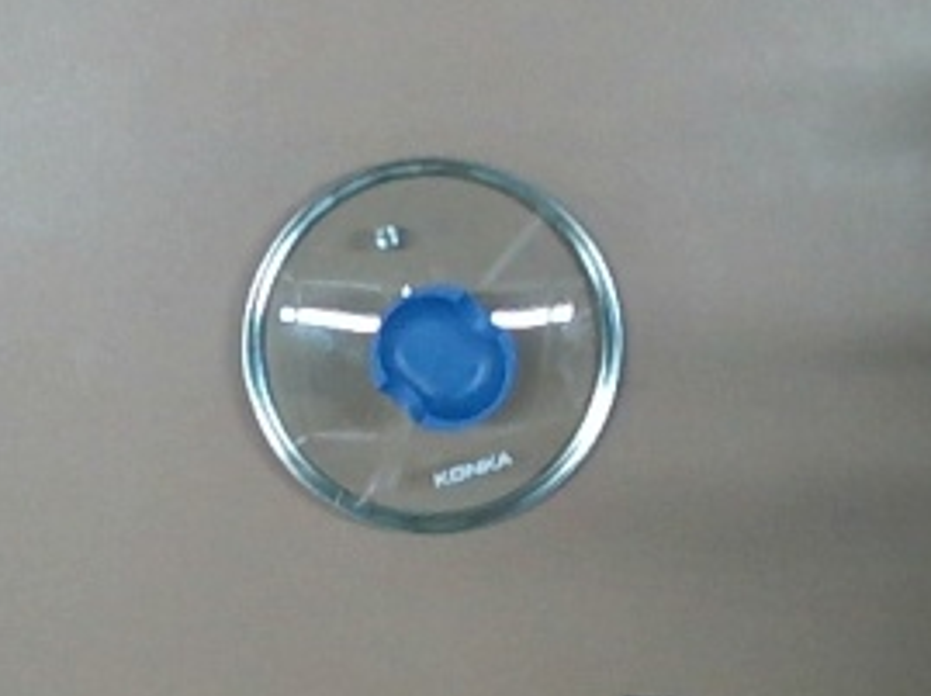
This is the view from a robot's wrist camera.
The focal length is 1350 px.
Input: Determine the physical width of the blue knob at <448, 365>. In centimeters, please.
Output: Approx. 6.0 cm.
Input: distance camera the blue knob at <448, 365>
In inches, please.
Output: Approx. 22.4 in.
